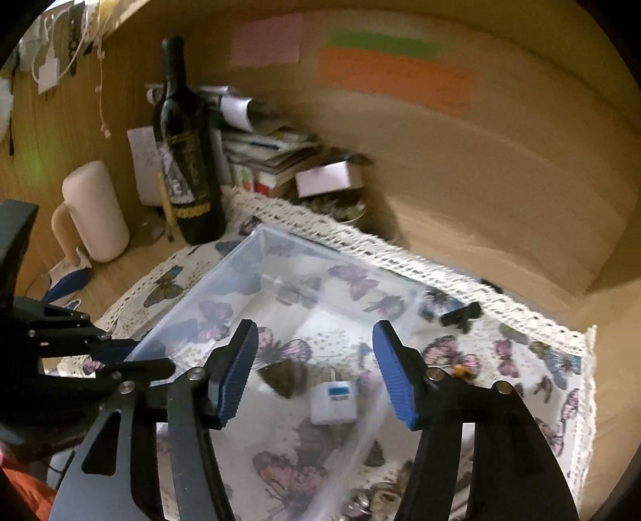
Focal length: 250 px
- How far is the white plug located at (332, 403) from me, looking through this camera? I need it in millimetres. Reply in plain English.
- Close to 153mm.
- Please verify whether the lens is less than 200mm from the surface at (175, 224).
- No.
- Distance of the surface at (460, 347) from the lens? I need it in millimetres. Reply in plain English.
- About 226mm from the camera.
